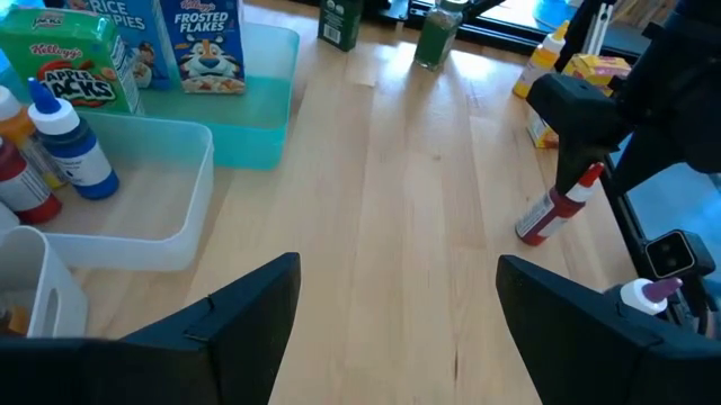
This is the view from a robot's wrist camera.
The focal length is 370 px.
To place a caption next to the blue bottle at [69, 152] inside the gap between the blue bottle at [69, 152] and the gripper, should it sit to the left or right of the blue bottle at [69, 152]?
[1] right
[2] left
1
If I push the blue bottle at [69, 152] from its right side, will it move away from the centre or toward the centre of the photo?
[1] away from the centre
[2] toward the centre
1
